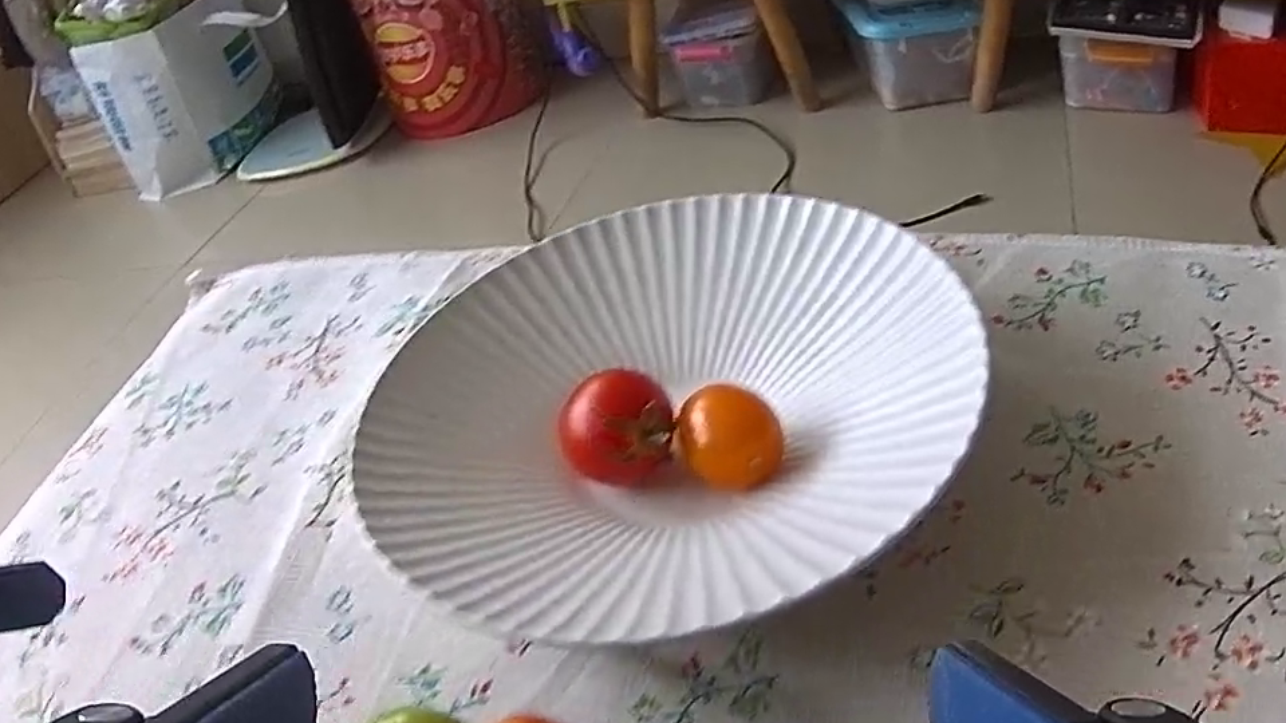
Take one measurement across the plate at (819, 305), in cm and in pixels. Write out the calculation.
Actual size ≈ 19.9 cm
Edge pixels: (359, 509), (985, 331)
Apparent size = √((985 - 359)² + (509 - 331)²) = 651 px
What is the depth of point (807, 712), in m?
0.255
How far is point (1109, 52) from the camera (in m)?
1.000
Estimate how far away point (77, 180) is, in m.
1.679
